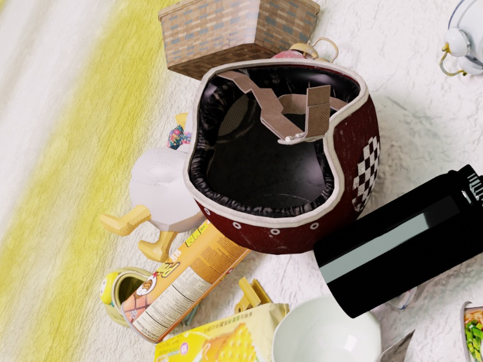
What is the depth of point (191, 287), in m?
0.766
